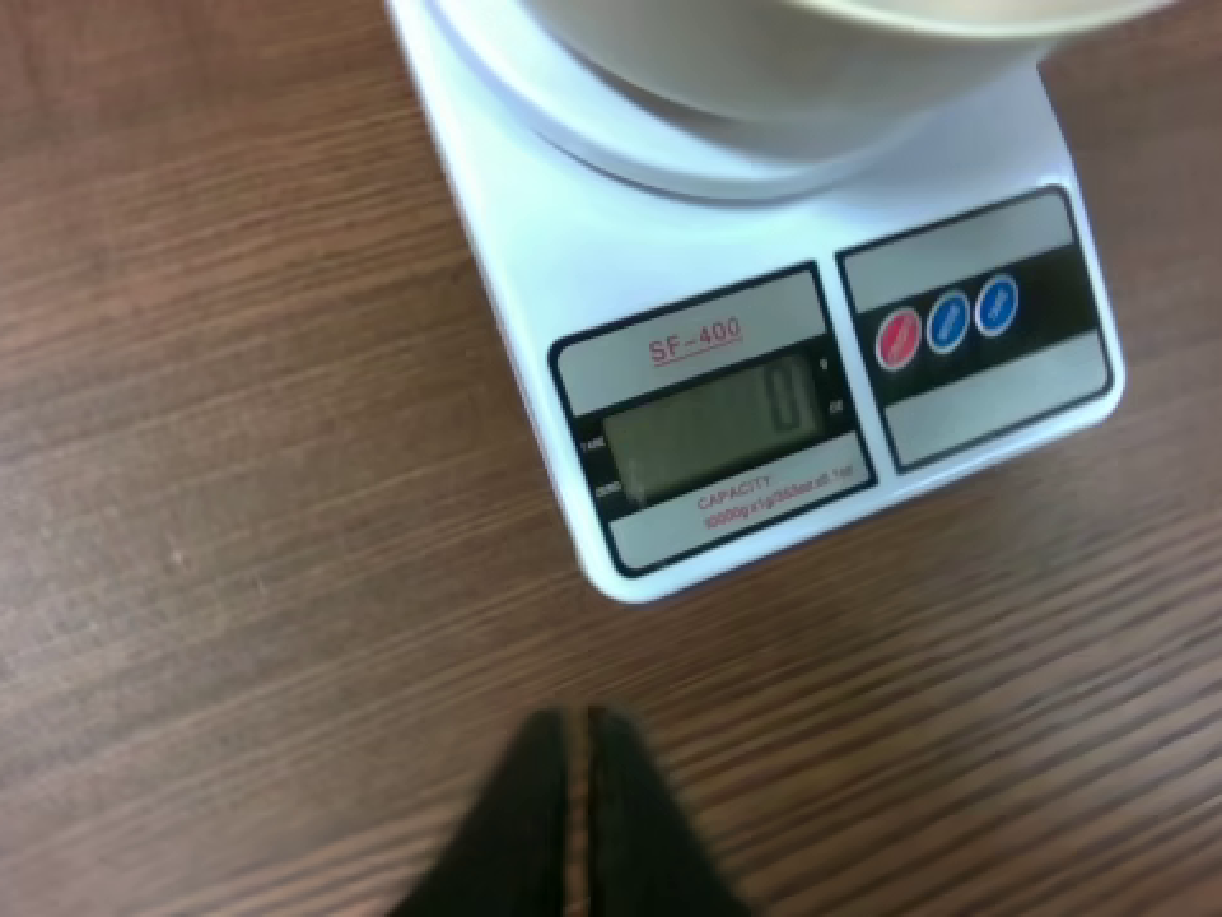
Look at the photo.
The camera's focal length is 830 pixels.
need width of the display
Answer: 0.020 m
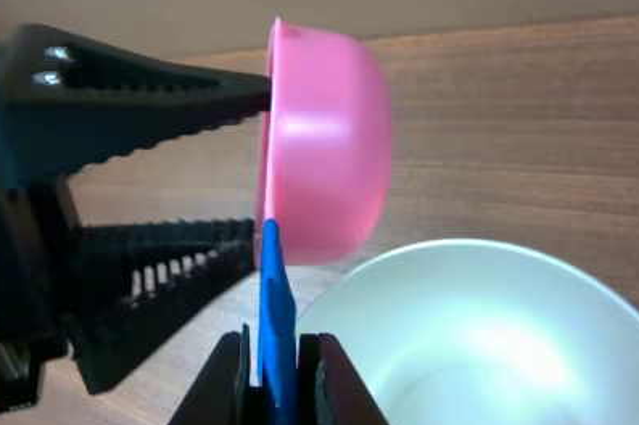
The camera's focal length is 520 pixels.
need width of the pink scoop
(A) 0.097 m
(B) 0.031 m
(C) 0.055 m
(D) 0.171 m
Answer: B
